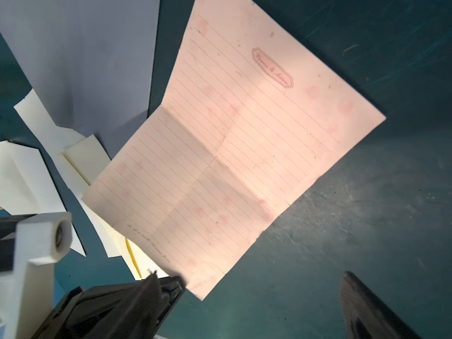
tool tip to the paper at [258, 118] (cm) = 10.4
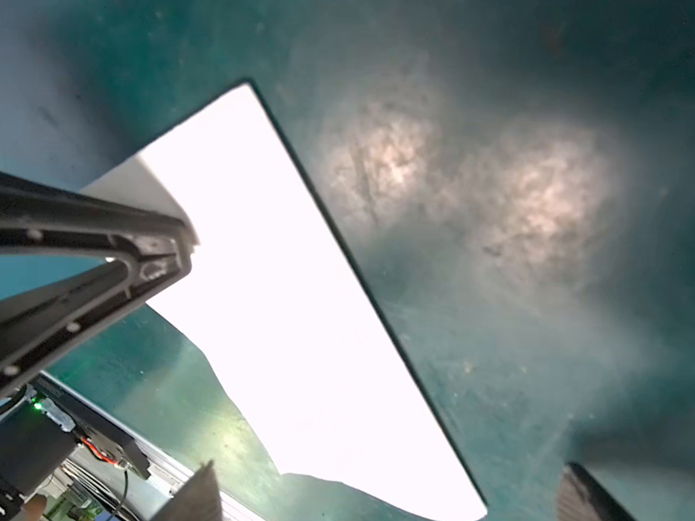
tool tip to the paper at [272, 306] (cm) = 5.8
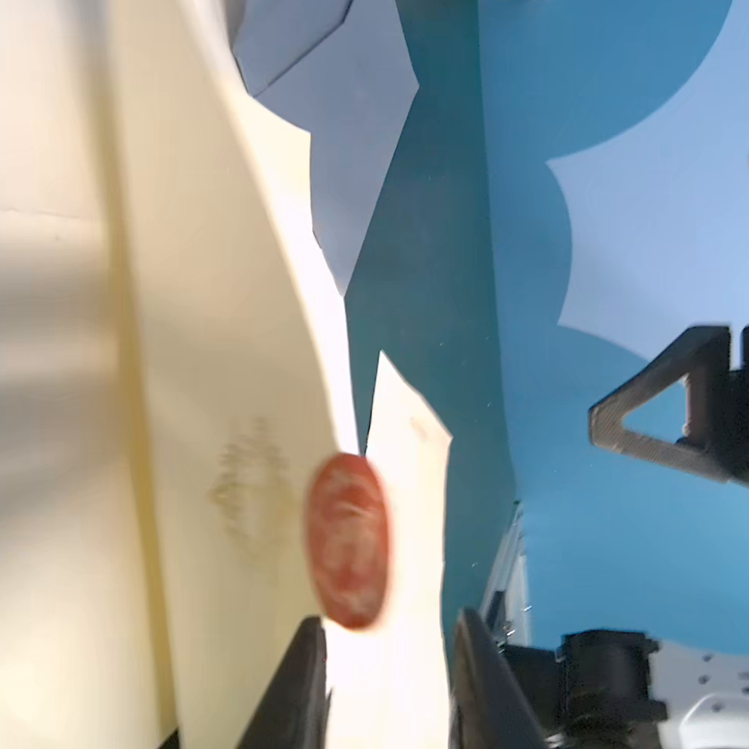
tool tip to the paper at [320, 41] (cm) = 22.9
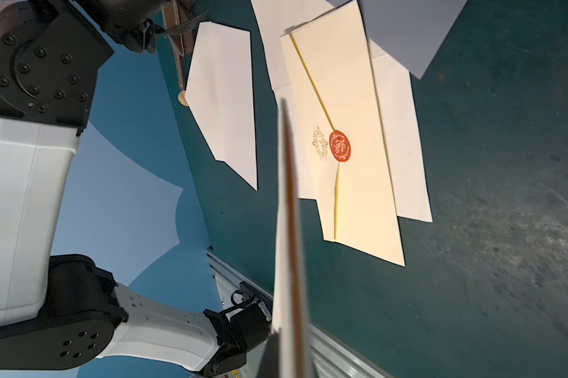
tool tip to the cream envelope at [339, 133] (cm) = 24.4
